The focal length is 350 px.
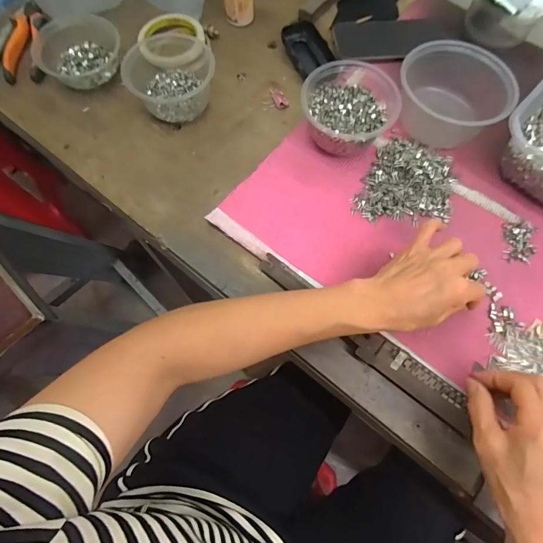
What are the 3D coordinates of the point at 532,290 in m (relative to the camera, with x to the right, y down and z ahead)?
(0.298, 0.022, 0.398)

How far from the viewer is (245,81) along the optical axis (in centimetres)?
50.9

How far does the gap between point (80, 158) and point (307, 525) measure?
59.0 centimetres

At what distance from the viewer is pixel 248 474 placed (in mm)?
501

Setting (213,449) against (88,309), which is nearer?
(213,449)

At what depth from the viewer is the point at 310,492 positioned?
1.680 feet

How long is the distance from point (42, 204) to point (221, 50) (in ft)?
2.40

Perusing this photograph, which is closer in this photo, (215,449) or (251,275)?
(251,275)

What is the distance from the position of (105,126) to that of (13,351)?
323 millimetres

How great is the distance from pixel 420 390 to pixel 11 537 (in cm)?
33.3

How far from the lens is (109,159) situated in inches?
18.28

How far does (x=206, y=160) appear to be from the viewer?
46.7 cm

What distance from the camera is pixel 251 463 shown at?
0.51 m

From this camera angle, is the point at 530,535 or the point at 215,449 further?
the point at 215,449

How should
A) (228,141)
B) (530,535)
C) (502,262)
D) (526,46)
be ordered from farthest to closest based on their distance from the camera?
(526,46) → (228,141) → (502,262) → (530,535)

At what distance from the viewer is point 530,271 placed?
1.327 feet

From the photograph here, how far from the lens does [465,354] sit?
0.37 m

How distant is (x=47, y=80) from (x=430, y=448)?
68.0 cm

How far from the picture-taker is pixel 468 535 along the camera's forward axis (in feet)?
1.43

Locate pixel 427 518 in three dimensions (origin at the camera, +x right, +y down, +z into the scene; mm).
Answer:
(209, 330, 464)

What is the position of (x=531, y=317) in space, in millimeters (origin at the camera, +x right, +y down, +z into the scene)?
(289, 51, 387)

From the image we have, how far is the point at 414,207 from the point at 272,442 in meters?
0.40

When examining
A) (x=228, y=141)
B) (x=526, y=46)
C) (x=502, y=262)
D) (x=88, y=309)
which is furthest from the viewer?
(x=88, y=309)
